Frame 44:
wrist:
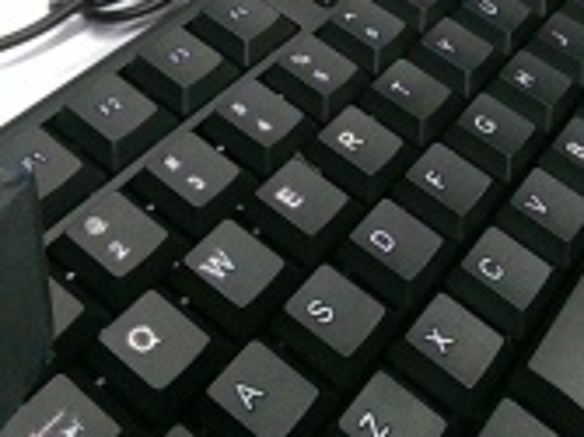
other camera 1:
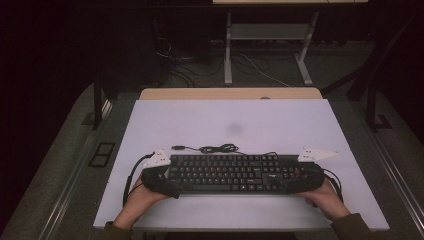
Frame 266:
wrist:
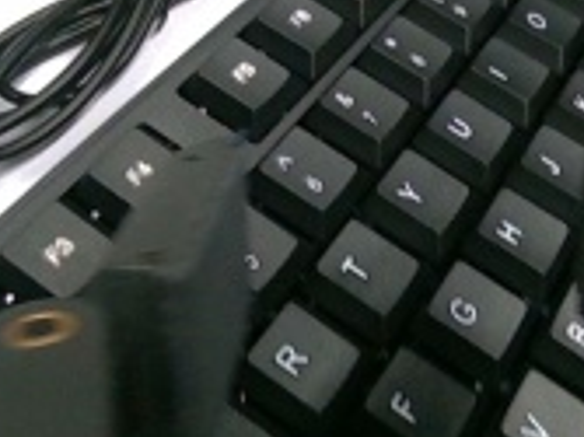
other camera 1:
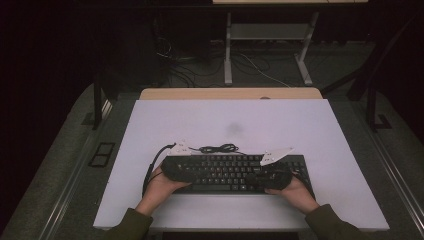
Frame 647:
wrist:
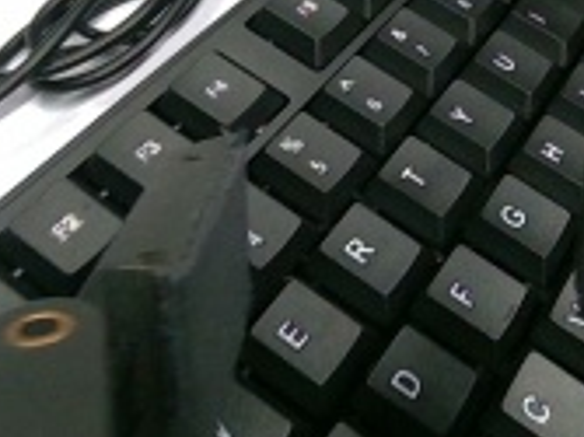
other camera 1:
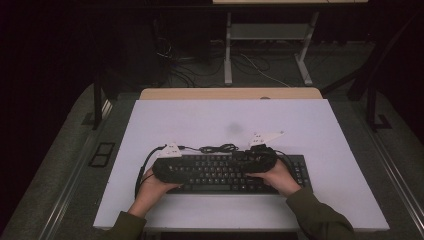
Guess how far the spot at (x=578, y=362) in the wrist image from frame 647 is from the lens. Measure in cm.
13 cm, roughly.
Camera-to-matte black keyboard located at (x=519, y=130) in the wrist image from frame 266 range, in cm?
I'd estimate 15 cm.
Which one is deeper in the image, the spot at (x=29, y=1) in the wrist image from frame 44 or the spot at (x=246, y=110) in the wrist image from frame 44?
The spot at (x=29, y=1) in the wrist image from frame 44 is farther.
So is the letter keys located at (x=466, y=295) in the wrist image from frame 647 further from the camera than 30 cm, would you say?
no
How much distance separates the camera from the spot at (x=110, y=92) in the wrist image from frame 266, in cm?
Depth: 17 cm.
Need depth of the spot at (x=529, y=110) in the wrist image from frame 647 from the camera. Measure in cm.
Maybe 15 cm.
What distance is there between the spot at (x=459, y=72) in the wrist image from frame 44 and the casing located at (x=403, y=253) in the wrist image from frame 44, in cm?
Straight line: 5 cm.
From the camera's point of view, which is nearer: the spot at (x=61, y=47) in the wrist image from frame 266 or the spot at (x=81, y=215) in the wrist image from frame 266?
The closer one is the spot at (x=81, y=215) in the wrist image from frame 266.
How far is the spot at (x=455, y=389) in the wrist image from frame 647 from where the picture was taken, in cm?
Estimated at 12 cm.
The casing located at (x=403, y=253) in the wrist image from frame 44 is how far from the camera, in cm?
Close to 14 cm.
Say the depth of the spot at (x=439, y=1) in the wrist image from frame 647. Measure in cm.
About 16 cm from the camera.
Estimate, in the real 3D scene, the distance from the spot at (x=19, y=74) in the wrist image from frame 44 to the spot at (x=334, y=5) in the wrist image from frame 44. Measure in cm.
They're about 8 cm apart.
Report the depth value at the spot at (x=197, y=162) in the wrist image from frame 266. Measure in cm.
Around 9 cm.
